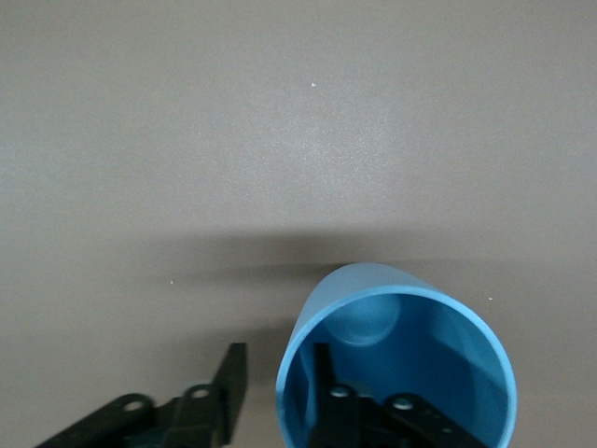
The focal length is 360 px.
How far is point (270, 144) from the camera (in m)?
0.21
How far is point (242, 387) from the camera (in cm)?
15.2
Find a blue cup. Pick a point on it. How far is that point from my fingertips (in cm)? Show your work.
Where the fingertips would meet: at (278, 364), depth: about 16.4 cm
Blue cup: at (398, 336), depth: about 21.6 cm
Forward = object depth - fingertip depth = 21.6 - 16.4 = 5.2 cm
Right of the fingertips: about 6.9 cm
Down from the fingertips: about 0.3 cm
Straight-line distance = sqrt(forward^2 + right^2 + down^2) = sqrt(5.2^2 + 6.9^2 + 0.3^2) = 8.6 cm
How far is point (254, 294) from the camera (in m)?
0.22
